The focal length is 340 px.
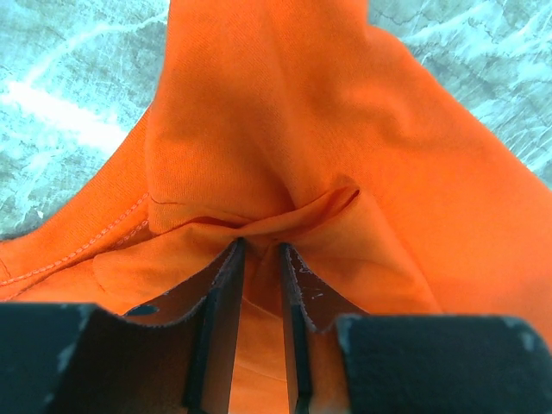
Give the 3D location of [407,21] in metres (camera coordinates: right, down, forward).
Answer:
(0.052, -0.073, 0.130)

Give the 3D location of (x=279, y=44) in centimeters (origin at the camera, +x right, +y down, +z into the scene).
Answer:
(0.2, -5.8, 11.8)

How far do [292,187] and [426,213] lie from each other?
0.251 feet

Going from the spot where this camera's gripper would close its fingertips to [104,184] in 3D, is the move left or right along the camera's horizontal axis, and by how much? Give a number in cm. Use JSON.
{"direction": "left", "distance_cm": 6.1}

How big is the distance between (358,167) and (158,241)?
0.296 feet

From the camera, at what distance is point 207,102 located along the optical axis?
0.117m

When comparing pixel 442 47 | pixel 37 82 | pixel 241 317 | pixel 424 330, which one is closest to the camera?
pixel 424 330

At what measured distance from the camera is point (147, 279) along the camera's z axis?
0.143 m

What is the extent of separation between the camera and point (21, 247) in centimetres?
13.4

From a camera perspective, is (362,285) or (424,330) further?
(362,285)

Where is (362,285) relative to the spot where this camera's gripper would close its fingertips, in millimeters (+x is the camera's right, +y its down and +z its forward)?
(51, 21, 22)

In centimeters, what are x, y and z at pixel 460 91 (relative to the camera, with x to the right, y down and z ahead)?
(8.1, -5.2, 14.7)

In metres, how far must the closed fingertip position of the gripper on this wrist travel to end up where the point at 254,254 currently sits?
0.004

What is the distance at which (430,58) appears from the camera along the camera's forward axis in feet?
0.452

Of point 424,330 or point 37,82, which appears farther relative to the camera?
point 37,82

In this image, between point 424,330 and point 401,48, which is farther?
point 401,48

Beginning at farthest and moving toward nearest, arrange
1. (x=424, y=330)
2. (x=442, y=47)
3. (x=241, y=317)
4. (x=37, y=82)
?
1. (x=241, y=317)
2. (x=442, y=47)
3. (x=37, y=82)
4. (x=424, y=330)

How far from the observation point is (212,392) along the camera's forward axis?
8.2cm

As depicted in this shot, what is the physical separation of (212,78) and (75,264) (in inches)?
3.77

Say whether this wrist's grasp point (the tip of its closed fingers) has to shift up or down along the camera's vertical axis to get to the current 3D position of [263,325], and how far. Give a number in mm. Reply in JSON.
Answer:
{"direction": "down", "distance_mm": 40}

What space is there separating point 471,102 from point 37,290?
203mm

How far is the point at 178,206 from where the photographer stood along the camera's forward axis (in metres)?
0.129

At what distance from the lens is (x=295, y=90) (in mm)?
127

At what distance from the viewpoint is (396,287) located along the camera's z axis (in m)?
0.175

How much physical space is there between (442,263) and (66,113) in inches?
7.49

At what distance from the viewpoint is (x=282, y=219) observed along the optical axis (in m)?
0.137

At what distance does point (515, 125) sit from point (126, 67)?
173 millimetres
